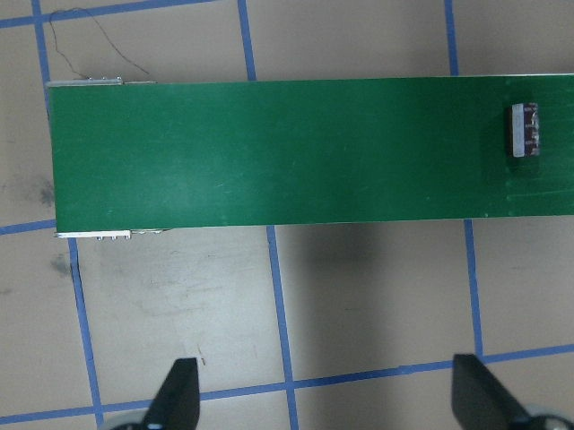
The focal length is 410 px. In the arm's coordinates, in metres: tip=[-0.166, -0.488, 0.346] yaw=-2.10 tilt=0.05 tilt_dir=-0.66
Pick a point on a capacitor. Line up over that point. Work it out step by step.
Capacitor: pixel (526, 130)
Going straight down, the gripper lands at: (297, 247)
Offset right in the picture ≈ 0.233 m
Offset up in the picture ≈ 0.130 m
Picture right, in the arm's axes = (cos(yaw), sin(yaw)) = (cos(-2.10), sin(-2.10)) = (-0.505, -0.863)
Picture up, in the arm's axes = (-sin(yaw), cos(yaw)) = (0.863, -0.505)
Move = offset right × picture right + offset up × picture up = 0.233 × (-0.505, -0.863) + 0.130 × (0.863, -0.505) = (-0.005, -0.267) m
Goal = tip + move = (-0.166, -0.488) + (-0.005, -0.267) = (-0.171, -0.755) m
Length of the move = √((-0.005)² + (-0.267)²) = 0.267 m
Lined up to begin with (within 0.02 m)? 0.267 ≥ 0.02, so no
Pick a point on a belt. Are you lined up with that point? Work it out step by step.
Belt: pixel (268, 151)
Going straight down, the gripper lands at: (297, 247)
Offset right in the picture ≈ -0.032 m
Offset up in the picture ≈ 0.111 m
Picture right, in the arm's axes = (cos(yaw), sin(yaw)) = (cos(-2.10), sin(-2.10)) = (-0.505, -0.863)
Picture up, in the arm's axes = (-sin(yaw), cos(yaw)) = (0.863, -0.505)
Move = offset right × picture right + offset up × picture up = -0.032 × (-0.505, -0.863) + 0.111 × (0.863, -0.505) = (0.112, -0.028) m
Goal = tip + move = (-0.166, -0.488) + (0.112, -0.028) = (-0.054, -0.516) m
Length of the move = √(0.112² + (-0.028)²) = 0.115 m
Lined up (within 0.02 m)? 0.115 ≥ 0.02, so no
